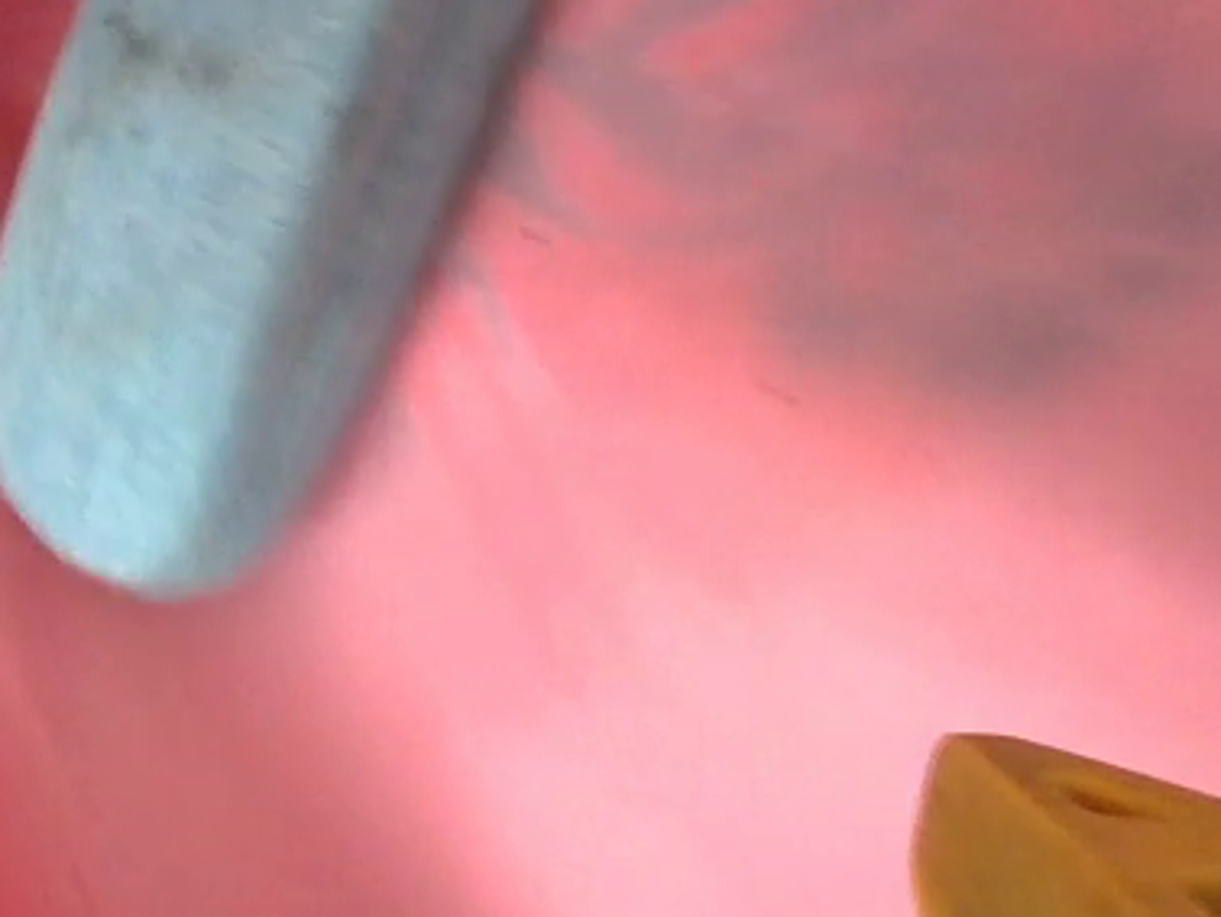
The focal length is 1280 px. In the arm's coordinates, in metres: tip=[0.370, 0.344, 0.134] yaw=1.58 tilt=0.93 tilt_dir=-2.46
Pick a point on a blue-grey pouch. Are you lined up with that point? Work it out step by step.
Blue-grey pouch: at (315, 53)
Where the gripper would land if lowered straight down: (799, 735)
Error right in the image ~ -0.044 m
Error up in the image ~ 0.081 m
Image right, in the arm's axes = (cos(yaw), sin(yaw)) = (cos(1.58), sin(1.58)) = (-0.009, 1.000)
Image up, in the arm's axes = (-sin(yaw), cos(yaw)) = (-1.000, -0.009)
Move = error right * image right + error up * image up = -0.044 * (-0.009, 1.000) + 0.081 * (-1.000, -0.009) = (-0.081, -0.045) m
Goal = tip + move = (0.370, 0.344) + (-0.081, -0.045) = (0.289, 0.299) m
Length of the move = sqrt((-0.081)**2 + (-0.045)**2) = 0.093 m
Lined up (within 0.02 m)? 0.093 >= 0.02, so no
